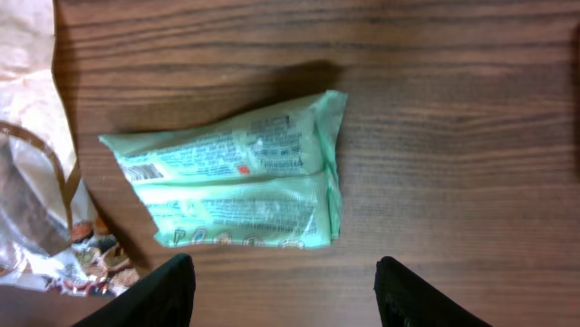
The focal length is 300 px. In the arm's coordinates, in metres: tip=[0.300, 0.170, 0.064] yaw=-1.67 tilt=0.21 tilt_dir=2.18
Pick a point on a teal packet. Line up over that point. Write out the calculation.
Teal packet: pixel (232, 180)
Where the gripper would land: (302, 193)
Gap right in the image ≈ -0.035 m
Gap up in the image ≈ -0.002 m
Image right, in the arm's axes = (cos(yaw), sin(yaw)) = (cos(-1.67), sin(-1.67)) = (-0.099, -0.995)
Image up, in the arm's axes = (-sin(yaw), cos(yaw)) = (0.995, -0.099)
Move = gap right * image right + gap up * image up = -0.035 * (-0.099, -0.995) + (-0.002) * (0.995, -0.099) = (0.001, 0.035) m
Target = tip + move = (0.300, 0.170) + (0.001, 0.035) = (0.301, 0.205) m
Distance to move = sqrt(0.001^2 + 0.035^2) = 0.035 m
Lined up before moving (within 0.02 m)? 0.035 >= 0.02, so no
